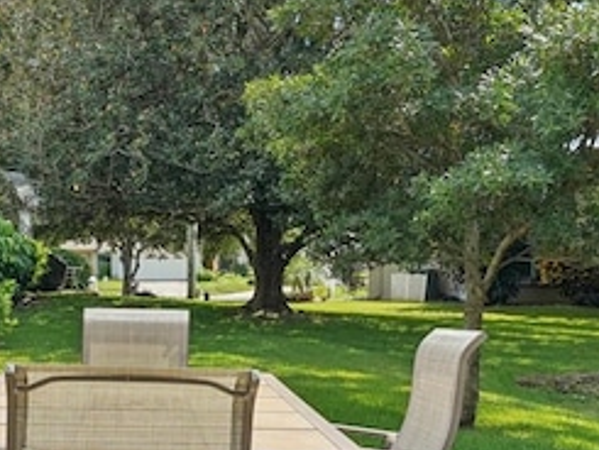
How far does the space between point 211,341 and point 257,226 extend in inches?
219

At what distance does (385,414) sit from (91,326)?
3.61 m

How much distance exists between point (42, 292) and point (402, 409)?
71.7ft

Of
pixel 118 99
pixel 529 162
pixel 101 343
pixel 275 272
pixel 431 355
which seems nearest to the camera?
pixel 431 355

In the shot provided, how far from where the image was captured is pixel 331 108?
24.5ft

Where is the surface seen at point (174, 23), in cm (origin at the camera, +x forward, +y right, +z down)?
(1666, -233, -371)

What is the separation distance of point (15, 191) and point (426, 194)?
48.9 ft

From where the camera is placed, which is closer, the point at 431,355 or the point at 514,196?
the point at 431,355

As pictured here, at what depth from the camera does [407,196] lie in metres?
8.18

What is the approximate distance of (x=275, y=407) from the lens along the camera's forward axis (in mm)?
3858

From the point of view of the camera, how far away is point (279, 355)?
1288 cm

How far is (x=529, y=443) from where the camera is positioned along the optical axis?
7276 millimetres

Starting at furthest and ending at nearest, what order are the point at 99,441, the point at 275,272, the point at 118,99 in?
the point at 275,272 → the point at 118,99 → the point at 99,441

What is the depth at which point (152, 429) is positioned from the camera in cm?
211

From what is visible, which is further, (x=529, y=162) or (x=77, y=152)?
(x=77, y=152)

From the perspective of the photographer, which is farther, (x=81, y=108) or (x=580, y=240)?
(x=81, y=108)

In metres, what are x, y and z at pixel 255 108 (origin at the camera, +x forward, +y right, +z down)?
(8.49, -0.43, -1.08)

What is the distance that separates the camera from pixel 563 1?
10.3m

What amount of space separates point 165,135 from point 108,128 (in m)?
1.06

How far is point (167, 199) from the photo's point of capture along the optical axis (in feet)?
55.5

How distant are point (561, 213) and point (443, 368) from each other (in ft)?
15.3

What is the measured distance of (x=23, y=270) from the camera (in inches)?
652

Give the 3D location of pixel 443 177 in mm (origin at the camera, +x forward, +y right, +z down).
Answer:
(7286, 1087, -363)
